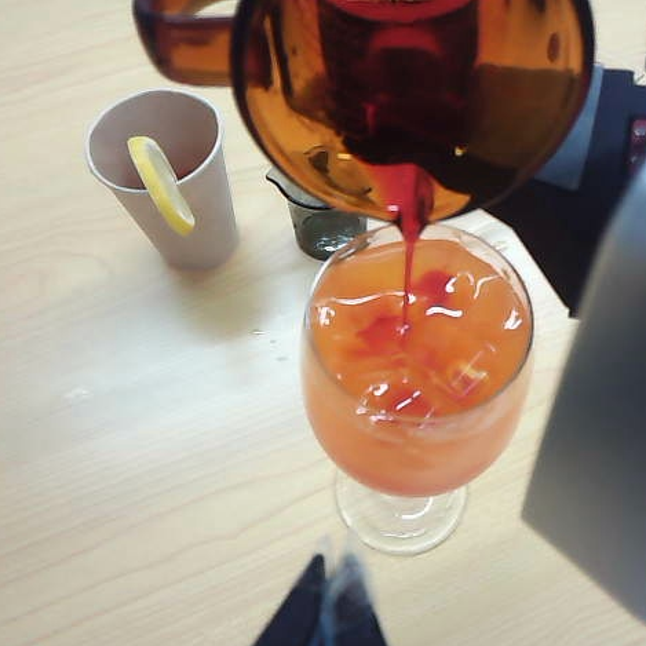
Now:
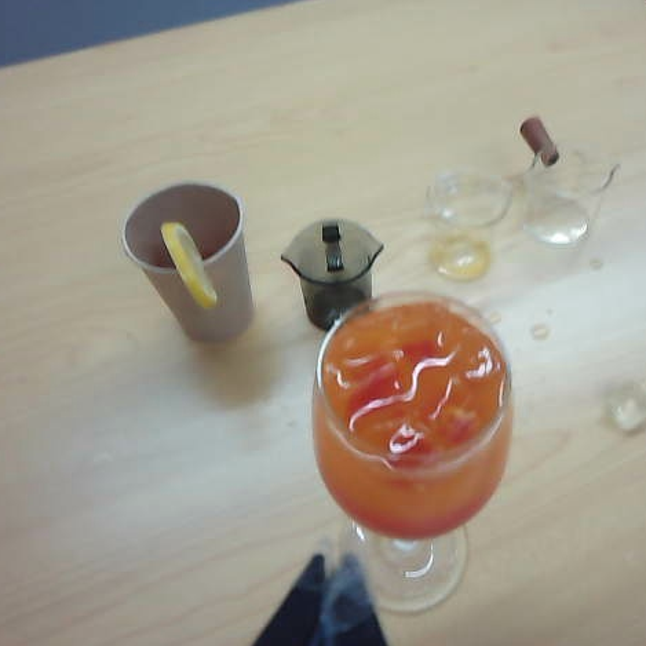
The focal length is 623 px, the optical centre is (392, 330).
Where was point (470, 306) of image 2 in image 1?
[477, 237]
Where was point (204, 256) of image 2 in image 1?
[179, 175]
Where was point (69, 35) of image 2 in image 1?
out of view
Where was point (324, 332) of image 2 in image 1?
[316, 262]
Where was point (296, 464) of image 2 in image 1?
[287, 402]
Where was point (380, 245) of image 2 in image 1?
hidden
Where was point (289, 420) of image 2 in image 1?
[278, 355]
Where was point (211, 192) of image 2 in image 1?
[186, 102]
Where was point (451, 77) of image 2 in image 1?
out of view
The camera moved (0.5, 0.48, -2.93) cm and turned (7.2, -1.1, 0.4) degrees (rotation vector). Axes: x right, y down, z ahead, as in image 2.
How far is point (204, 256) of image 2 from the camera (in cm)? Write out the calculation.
Match in image 1: (179, 175)
Lens distortion: small
With the camera's turn undone = (179, 175) rotated by (-7.2, 1.1, -0.4) degrees = (196, 258)
Disparity in x = 196 − 204 = -8 px, too small to triangulate
Estimated depth ≈ 44.6 cm
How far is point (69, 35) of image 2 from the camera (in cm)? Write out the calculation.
Match in image 1: out of view, so can't triangulate
Estimated depth ≈ 65.1 cm
